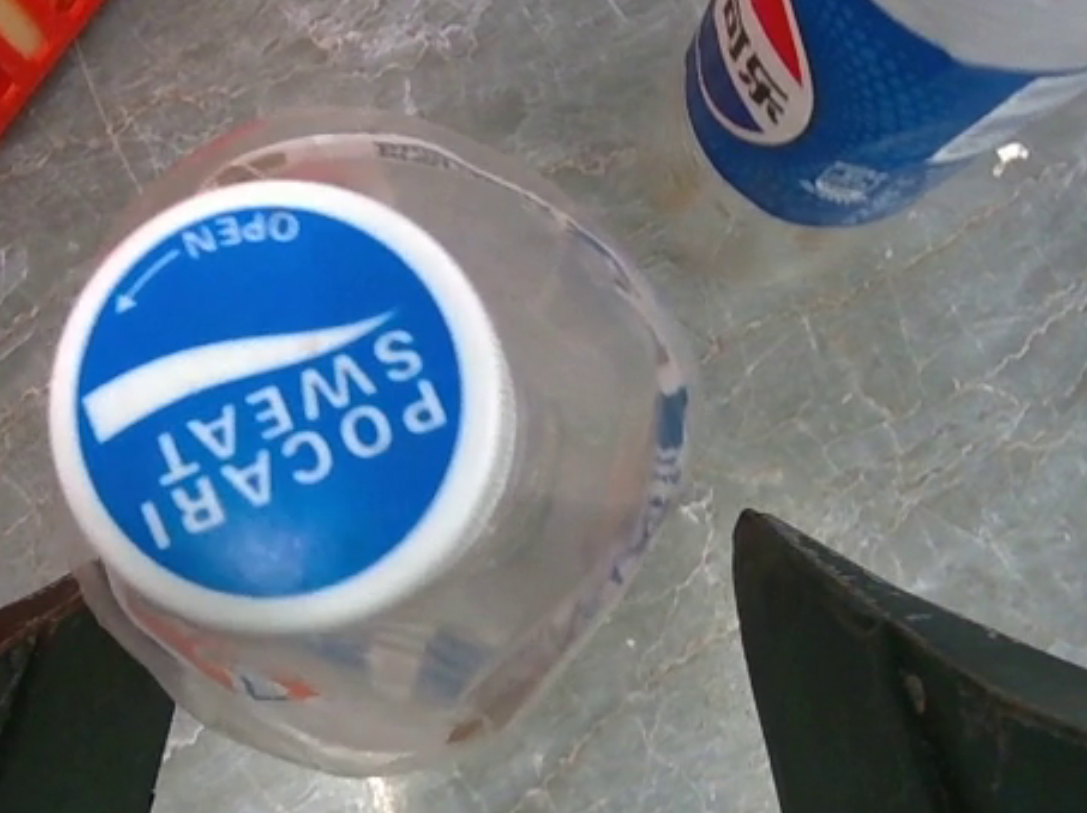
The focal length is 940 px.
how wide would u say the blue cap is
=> 33 millimetres.
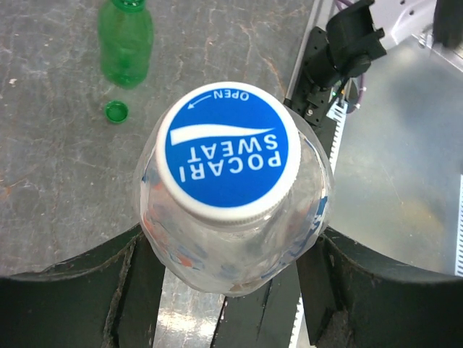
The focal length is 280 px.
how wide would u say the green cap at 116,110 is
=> 29 millimetres.
